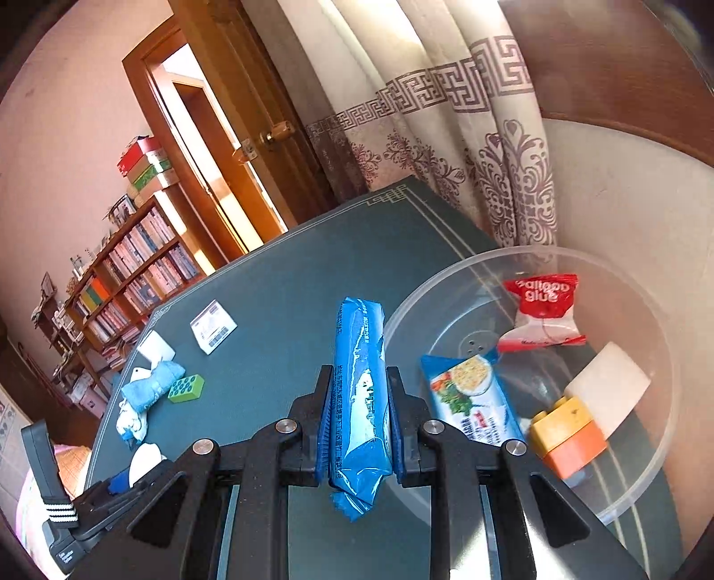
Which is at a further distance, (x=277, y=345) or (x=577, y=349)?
(x=277, y=345)

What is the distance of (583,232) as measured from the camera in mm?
176

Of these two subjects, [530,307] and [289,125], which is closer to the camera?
[530,307]

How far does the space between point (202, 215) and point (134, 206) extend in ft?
1.52

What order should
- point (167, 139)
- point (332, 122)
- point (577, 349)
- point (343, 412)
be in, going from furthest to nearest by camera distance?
point (167, 139)
point (332, 122)
point (577, 349)
point (343, 412)

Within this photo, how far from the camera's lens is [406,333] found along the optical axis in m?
0.21

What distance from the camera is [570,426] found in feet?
0.33

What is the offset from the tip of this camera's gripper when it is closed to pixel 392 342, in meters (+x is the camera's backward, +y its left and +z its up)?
(-0.070, -0.024, 0.007)

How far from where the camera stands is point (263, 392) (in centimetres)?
25.9

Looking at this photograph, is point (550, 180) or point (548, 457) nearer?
point (548, 457)

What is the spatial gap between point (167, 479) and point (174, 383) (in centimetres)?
34.5

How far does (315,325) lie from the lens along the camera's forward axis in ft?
1.01

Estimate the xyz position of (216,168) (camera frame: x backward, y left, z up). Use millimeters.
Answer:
(-1376, 861, 815)

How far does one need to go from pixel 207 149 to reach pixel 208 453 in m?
1.82

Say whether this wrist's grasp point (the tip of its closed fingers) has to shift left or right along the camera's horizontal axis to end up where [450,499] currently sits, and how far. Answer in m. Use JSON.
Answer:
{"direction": "right", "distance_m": 0.020}

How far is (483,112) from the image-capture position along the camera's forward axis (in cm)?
16.9

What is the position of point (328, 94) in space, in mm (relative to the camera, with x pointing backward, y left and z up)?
(-528, 70, 507)

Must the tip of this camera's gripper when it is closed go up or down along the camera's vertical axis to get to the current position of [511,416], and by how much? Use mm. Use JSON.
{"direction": "down", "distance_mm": 30}

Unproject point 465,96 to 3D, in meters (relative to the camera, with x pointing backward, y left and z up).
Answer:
(-0.171, -0.092, 0.174)

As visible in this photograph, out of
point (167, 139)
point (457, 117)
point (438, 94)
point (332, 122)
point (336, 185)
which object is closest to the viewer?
point (457, 117)

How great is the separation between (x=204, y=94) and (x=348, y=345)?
2644 millimetres

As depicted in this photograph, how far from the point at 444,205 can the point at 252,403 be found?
371 mm

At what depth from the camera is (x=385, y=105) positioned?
37.9cm

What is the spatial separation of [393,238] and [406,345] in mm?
208

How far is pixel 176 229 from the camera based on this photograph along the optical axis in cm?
112.4

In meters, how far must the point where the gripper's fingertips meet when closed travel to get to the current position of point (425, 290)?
0.12

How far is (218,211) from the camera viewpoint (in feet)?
4.36
